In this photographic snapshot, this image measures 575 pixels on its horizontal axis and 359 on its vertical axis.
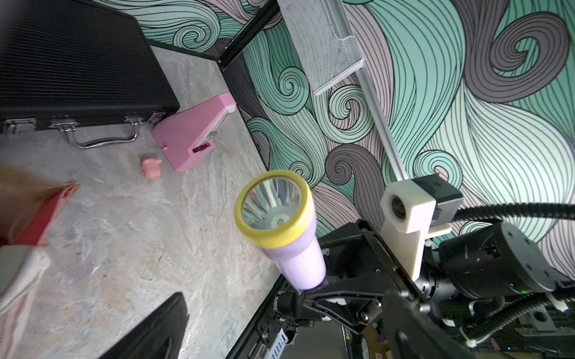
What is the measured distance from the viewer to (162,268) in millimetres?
389

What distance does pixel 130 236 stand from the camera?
0.367 m

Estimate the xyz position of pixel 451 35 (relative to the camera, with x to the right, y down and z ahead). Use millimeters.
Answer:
(408, -337, 489)

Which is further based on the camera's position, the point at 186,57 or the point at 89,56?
the point at 186,57

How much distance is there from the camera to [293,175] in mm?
117

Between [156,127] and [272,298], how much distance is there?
0.505m

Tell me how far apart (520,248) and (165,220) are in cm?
52.0

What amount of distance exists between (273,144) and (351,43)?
1.339 feet

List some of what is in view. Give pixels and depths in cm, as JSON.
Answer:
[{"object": "pink metronome", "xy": [192, 137], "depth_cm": 42.8}]

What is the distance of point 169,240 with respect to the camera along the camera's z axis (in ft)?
1.369

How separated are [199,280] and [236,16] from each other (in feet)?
2.357

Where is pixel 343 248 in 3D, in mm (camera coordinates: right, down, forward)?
(65, 66, 218)

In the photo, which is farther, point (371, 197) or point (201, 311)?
point (371, 197)

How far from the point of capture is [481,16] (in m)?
0.460

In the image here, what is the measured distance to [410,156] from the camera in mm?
604

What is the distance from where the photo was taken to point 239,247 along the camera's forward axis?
550 millimetres

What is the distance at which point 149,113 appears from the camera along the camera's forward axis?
0.419 metres

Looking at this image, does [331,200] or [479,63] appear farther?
[331,200]
